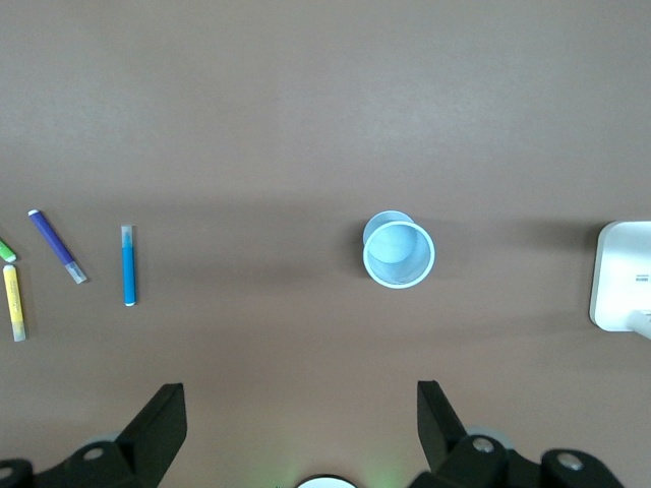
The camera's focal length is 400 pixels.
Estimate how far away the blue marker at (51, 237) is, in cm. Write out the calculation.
Actual size ≈ 13.0 cm
Edges: (32, 210), (82, 280)
Size in pixels = √((82 - 32)² + (280 - 210)²) = 86 px
Distance from the camera = focal length · actual size / size in pixels = 400 · 13.0 / 86 = 60.5 cm
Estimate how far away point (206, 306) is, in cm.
63.5
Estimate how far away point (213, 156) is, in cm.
57.8
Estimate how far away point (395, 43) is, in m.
0.528
